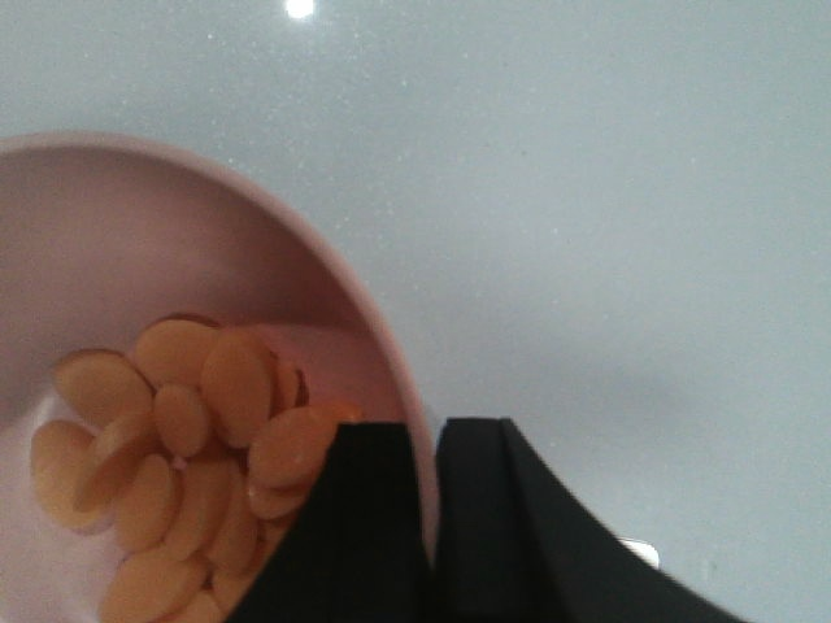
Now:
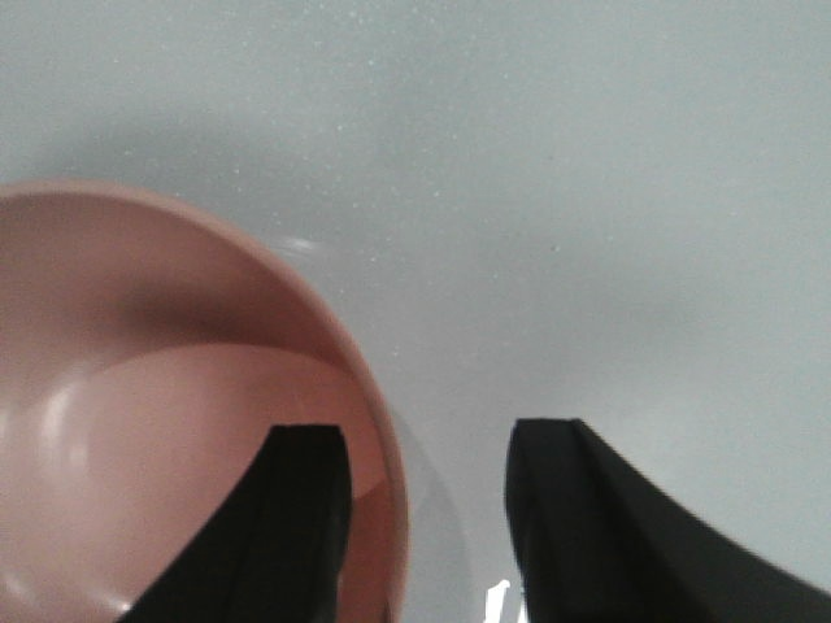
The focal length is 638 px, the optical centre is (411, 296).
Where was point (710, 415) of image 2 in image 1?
[710, 294]
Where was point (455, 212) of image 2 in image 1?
[415, 131]
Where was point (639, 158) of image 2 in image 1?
[590, 51]
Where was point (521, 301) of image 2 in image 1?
[497, 211]
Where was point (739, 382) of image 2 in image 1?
[732, 255]
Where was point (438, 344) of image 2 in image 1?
[419, 268]
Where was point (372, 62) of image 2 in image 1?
out of view
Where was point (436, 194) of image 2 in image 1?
[394, 116]
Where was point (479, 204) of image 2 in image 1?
[439, 120]
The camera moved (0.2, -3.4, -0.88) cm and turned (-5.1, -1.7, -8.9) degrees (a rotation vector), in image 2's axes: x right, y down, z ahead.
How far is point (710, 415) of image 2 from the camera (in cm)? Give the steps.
In image 1: (710, 294)
Lens distortion: small
With the camera's turn undone = (710, 294) rotated by (5.1, 1.7, 8.9) degrees = (735, 285)
Shift in y = 285 - 415 = -130 px
Pixels from centre = 285 - 296 = -11 px
Depth = (focal length × move down - pixels from centre × move ahead) / shift = (638 × (-3.4) - (-11) × (-0.88)) / (-130) = (-2169.2 - 9.68) / (-130) = -2178.88 / (-130) = 16.8 cm
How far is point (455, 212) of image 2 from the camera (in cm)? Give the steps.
In image 1: (415, 131)
Lens distortion: small
With the camera's turn undone = (415, 131) rotated by (5.1, 1.7, 8.9) degrees = (465, 73)
Shift in y = 73 - 212 = -139 px
Pixels from centre = 73 - 296 = -223 px
Depth = (focal length × move down - pixels from centre × move ahead) / shift = (638 × (-3.4) - (-223) × (-0.88)) / (-139) = (-2169.2 - 196.24) / (-139) = -2365.44 / (-139) = 17.0 cm
